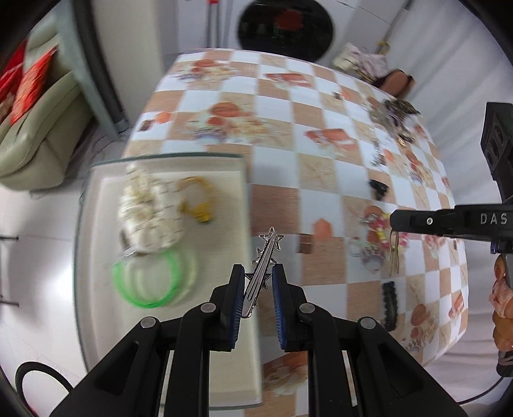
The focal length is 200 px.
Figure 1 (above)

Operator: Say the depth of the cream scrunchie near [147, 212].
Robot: 175 millimeters
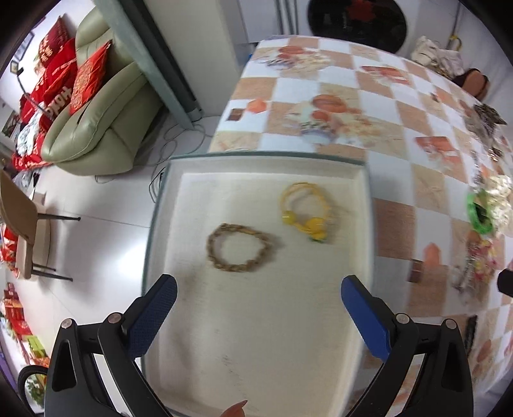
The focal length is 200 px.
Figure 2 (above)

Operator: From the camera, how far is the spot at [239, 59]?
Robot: 645 millimeters
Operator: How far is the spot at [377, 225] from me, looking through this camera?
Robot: 183 millimeters
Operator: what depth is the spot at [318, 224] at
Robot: 183 millimeters
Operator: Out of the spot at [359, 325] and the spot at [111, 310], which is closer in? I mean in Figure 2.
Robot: The spot at [359, 325]
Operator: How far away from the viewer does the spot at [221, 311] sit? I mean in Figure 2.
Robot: 177 millimeters
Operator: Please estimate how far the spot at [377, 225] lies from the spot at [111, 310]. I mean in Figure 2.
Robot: 1191 millimeters
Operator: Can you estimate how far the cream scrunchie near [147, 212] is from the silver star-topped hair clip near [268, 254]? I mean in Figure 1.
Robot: 128 millimeters
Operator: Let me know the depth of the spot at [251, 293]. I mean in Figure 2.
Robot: 178 millimeters
